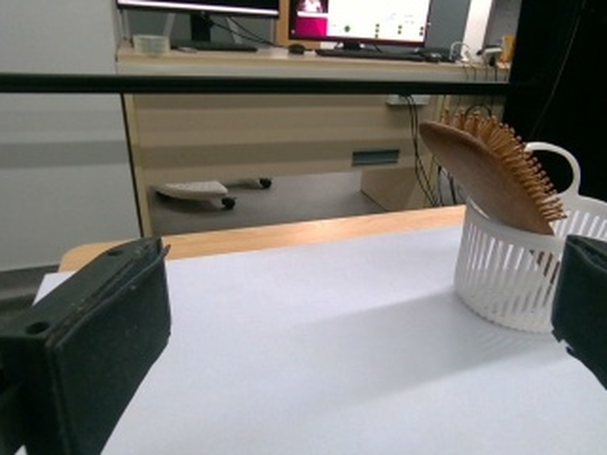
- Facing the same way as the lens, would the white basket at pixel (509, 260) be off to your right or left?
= right
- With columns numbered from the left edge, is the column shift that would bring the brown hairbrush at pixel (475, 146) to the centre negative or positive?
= negative
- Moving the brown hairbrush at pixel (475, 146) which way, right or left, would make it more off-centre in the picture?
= right
